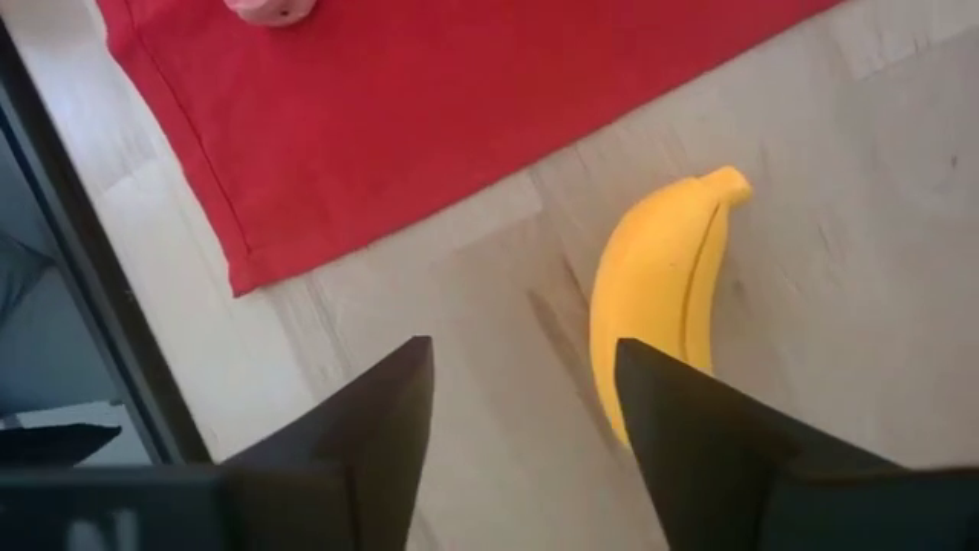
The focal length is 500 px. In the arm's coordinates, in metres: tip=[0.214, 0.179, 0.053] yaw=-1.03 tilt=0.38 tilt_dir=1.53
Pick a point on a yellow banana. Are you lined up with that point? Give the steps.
Yellow banana: at (658, 299)
Where the gripper would land: (578, 300)
Error right in the picture ~ 0.026 m
Error up in the picture ~ 0.008 m
Picture right, in the arm's axes = (cos(yaw), sin(yaw)) = (cos(-1.03), sin(-1.03)) = (0.515, -0.857)
Picture up, in the arm's axes = (-sin(yaw), cos(yaw)) = (0.857, 0.515)
Move = error right * picture right + error up * picture up = 0.026 * (0.515, -0.857) + 0.008 * (0.857, 0.515) = (0.020, -0.018) m
Goal = tip + move = (0.214, 0.179) + (0.020, -0.018) = (0.234, 0.161) m
Length of the move = sqrt(0.020**2 + (-0.018)**2) = 0.027 m
Lined up (within 0.02 m)? 0.027 >= 0.02, so no
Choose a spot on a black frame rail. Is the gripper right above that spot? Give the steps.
Black frame rail: at (92, 306)
Where the gripper would land: (578, 300)
Error right in the picture ~ -0.228 m
Error up in the picture ~ -0.017 m
Picture right, in the arm's axes = (cos(yaw), sin(yaw)) = (cos(-1.03), sin(-1.03)) = (0.515, -0.857)
Picture up, in the arm's axes = (-sin(yaw), cos(yaw)) = (0.857, 0.515)
Move = error right * picture right + error up * picture up = -0.228 * (0.515, -0.857) + (-0.017) * (0.857, 0.515) = (-0.132, 0.187) m
Goal = tip + move = (0.214, 0.179) + (-0.132, 0.187) = (0.082, 0.366) m
Length of the move = sqrt((-0.132)**2 + 0.187**2) = 0.229 m
Lined up (within 0.02 m)? 0.229 >= 0.02, so no
